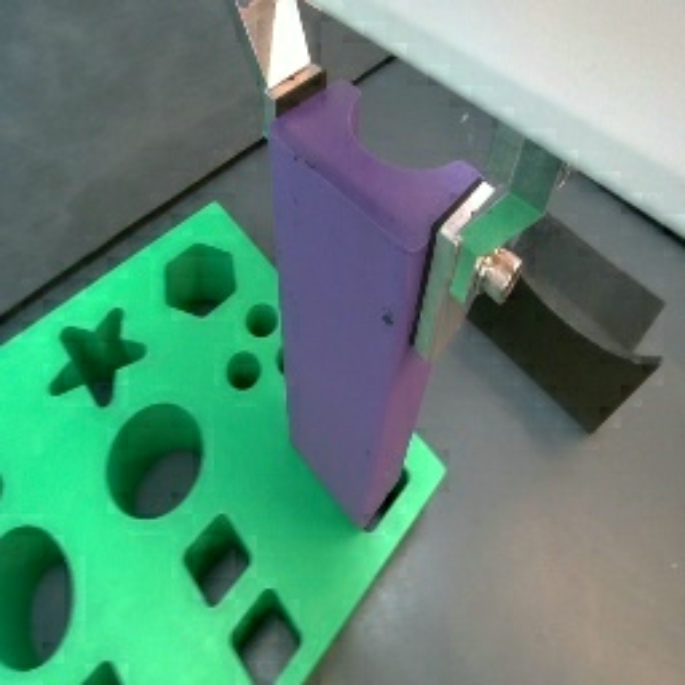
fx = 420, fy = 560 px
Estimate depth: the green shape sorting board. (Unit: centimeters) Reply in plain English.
The camera is 26.9 cm from the green shape sorting board.
